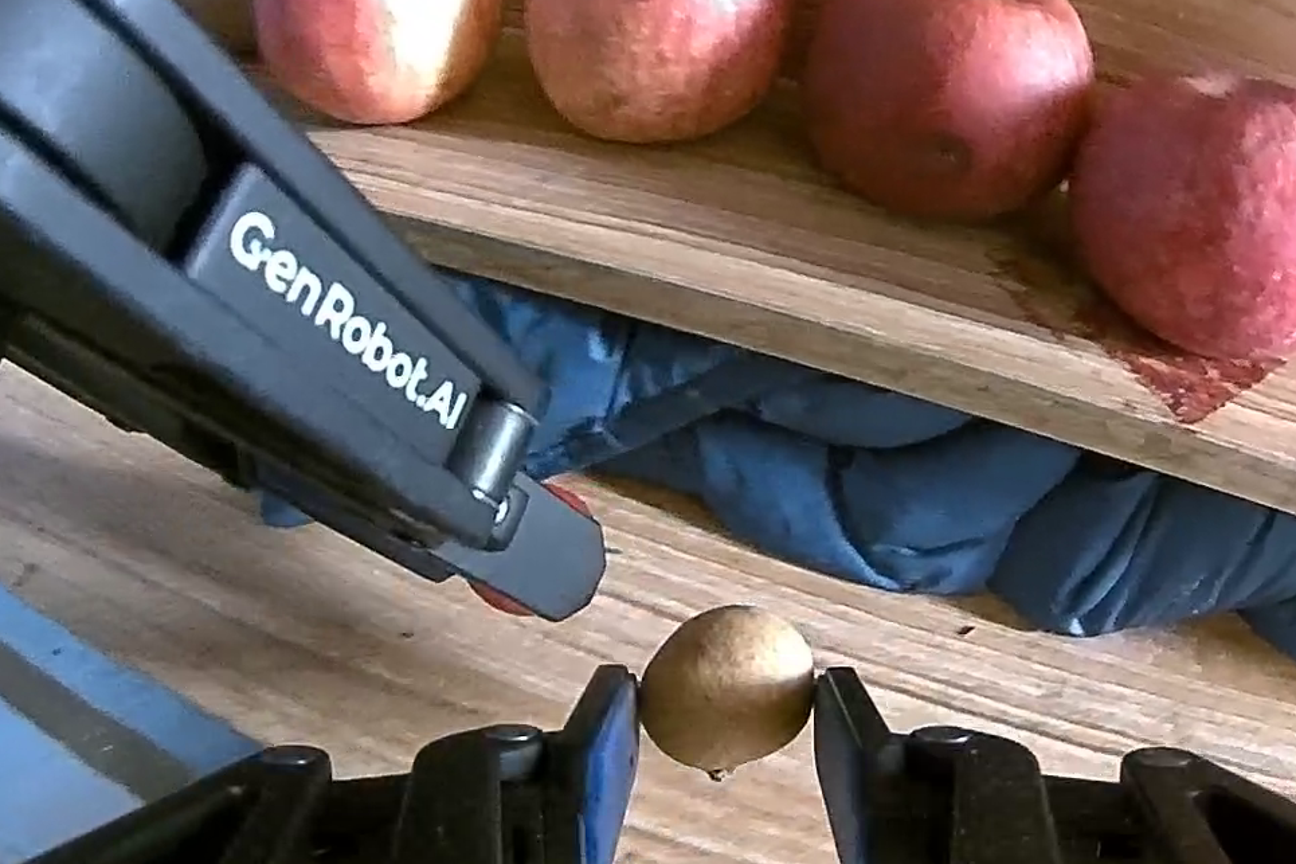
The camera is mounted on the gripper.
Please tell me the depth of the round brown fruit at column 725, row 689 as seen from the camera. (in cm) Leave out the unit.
13.8
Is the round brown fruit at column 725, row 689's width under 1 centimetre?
No
